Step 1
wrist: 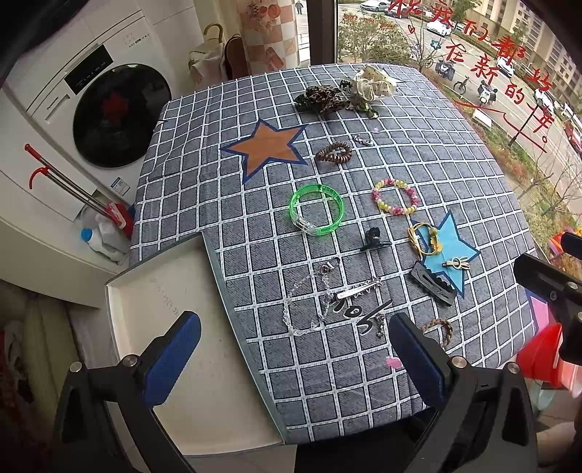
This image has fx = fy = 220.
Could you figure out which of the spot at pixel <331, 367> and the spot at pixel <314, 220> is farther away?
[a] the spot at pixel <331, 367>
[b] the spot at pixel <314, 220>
b

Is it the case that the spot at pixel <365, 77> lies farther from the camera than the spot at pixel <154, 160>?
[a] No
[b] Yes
a

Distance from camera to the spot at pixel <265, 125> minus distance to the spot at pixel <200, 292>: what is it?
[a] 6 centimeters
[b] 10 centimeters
b

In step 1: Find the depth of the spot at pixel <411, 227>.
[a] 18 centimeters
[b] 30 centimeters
b

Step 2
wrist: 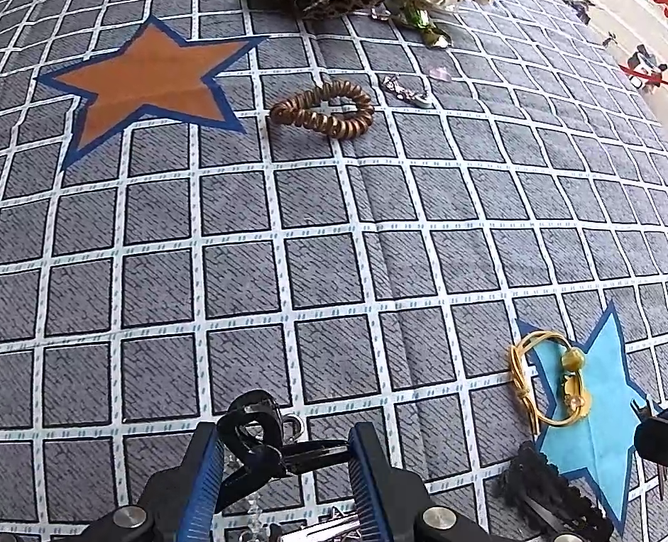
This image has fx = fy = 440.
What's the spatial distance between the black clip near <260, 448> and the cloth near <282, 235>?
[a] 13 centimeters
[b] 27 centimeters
a

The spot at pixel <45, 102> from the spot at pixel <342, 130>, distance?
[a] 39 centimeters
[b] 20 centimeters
b

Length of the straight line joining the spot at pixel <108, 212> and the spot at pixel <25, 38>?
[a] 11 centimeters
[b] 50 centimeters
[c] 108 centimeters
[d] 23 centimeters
d

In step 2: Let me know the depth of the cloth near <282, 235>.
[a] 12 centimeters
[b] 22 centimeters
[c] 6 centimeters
b

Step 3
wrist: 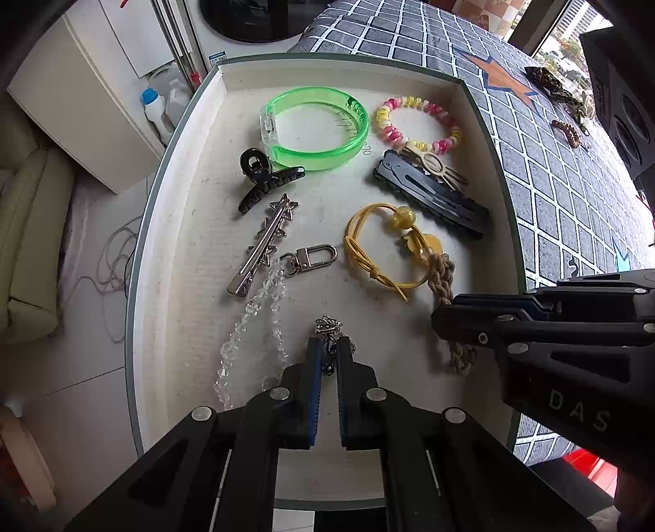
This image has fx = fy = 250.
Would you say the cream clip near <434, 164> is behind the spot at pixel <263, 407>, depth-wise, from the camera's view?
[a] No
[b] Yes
b

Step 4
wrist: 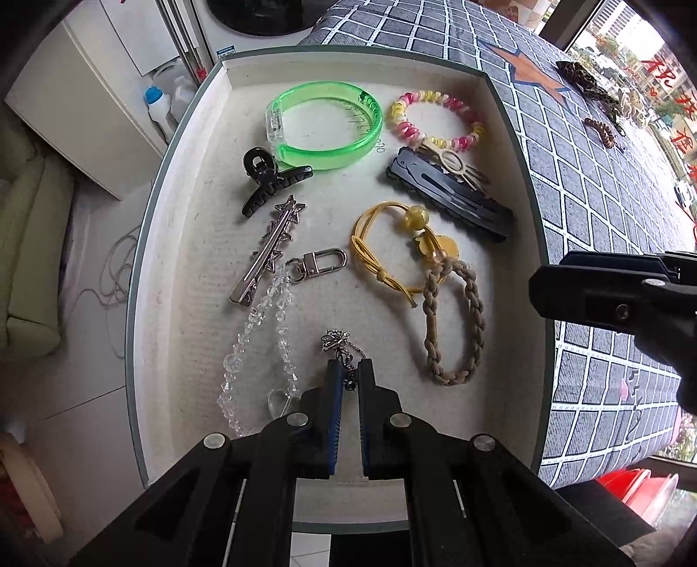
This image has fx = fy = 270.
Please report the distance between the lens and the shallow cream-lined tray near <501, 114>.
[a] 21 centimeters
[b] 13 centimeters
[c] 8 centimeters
b

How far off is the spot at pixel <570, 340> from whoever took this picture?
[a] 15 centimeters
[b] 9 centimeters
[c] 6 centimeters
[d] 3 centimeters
a

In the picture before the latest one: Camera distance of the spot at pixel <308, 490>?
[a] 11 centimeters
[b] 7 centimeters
a

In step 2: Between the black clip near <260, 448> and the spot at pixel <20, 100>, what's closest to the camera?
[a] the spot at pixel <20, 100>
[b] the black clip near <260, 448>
b

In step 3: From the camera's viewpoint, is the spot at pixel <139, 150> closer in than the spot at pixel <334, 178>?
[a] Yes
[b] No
b

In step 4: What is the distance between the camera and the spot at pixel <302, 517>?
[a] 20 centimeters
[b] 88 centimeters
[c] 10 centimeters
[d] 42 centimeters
c

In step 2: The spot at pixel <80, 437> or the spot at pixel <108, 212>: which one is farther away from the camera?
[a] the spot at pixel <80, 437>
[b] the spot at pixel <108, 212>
b

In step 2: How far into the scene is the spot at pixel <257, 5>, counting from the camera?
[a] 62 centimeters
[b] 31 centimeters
b

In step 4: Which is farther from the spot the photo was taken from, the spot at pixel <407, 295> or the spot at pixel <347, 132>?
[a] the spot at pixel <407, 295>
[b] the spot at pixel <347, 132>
b

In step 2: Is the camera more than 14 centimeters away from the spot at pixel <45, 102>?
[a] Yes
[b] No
a

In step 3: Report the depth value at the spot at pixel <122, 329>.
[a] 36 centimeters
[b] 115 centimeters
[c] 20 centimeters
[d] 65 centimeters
d

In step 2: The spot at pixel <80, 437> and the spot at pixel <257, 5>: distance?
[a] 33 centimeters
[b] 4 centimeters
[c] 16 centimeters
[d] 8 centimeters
a

